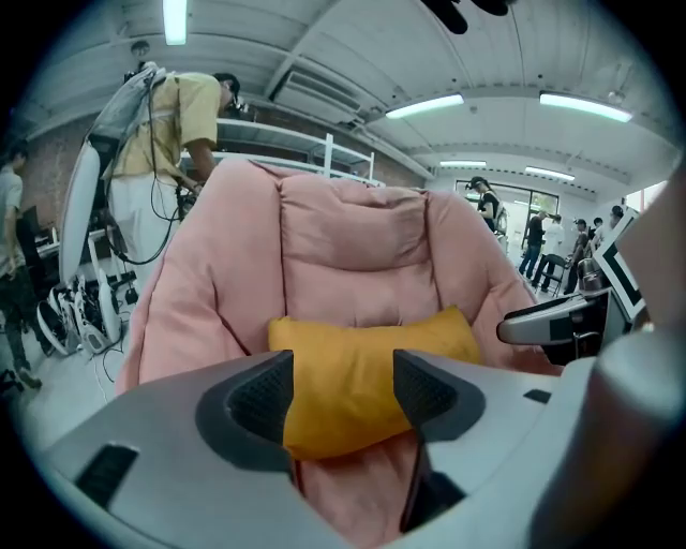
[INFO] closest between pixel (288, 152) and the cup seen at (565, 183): not found
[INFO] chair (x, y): (238, 247)
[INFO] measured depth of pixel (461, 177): 4.2m
